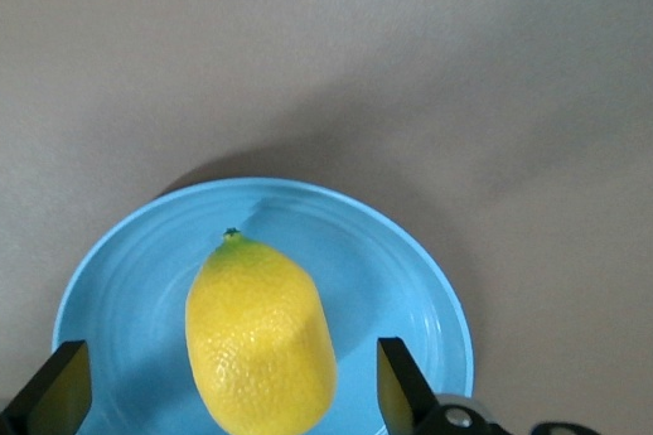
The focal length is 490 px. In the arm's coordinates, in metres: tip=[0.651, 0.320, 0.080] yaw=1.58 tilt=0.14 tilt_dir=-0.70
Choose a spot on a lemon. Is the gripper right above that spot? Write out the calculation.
Lemon: at (260, 337)
Going straight down, the gripper lands at: (241, 316)
Gap right in the image ≈ 0.007 m
Gap up in the image ≈ -0.007 m
Image right, in the arm's axes = (cos(yaw), sin(yaw)) = (cos(1.58), sin(1.58)) = (-0.009, 1.000)
Image up, in the arm's axes = (-sin(yaw), cos(yaw)) = (-1.000, -0.009)
Move = gap right * image right + gap up * image up = 0.007 * (-0.009, 1.000) + (-0.007) * (-1.000, -0.009) = (0.007, 0.007) m
Goal = tip + move = (0.651, 0.320) + (0.007, 0.007) = (0.658, 0.327) m
Length of the move = sqrt(0.007^2 + 0.007^2) = 0.010 m
Lined up (within 0.02 m)? 0.010 < 0.02, so yes
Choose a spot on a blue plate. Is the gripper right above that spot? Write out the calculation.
Blue plate: at (395, 280)
Going straight down, the gripper lands at: (241, 316)
Gap right in the image ≈ 0.066 m
Gap up in the image ≈ -0.009 m, after correcting for the viewing angle (in raw pixels, the point is above the landing spot)
Image right, in the arm's axes = (cos(yaw), sin(yaw)) = (cos(1.58), sin(1.58)) = (-0.009, 1.000)
Image up, in the arm's axes = (-sin(yaw), cos(yaw)) = (-1.000, -0.009)
Move = gap right * image right + gap up * image up = 0.066 * (-0.009, 1.000) + (-0.009) * (-1.000, -0.009) = (0.008, 0.066) m
Goal = tip + move = (0.651, 0.320) + (0.008, 0.066) = (0.659, 0.386) m
Length of the move = sqrt(0.008^2 + 0.066^2) = 0.066 m
Lined up (within 0.02 m)? 0.066 >= 0.02, so no
